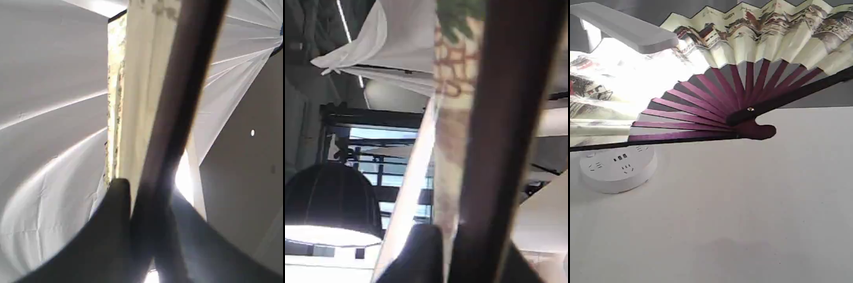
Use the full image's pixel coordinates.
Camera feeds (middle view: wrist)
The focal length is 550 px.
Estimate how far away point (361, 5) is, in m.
6.410
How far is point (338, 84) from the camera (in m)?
6.853
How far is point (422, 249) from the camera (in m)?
0.101
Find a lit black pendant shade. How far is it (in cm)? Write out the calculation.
Location: (324, 204)
Opposite edges: (322, 246), (331, 162)
Size in pixels = √((331 - 322)² + (246 - 162)²) = 84 px
Actual size ≈ 59.4 cm
Depth = focal length × actual size / size in pixels = 550 × 59.4 / 84 = 388.9 cm
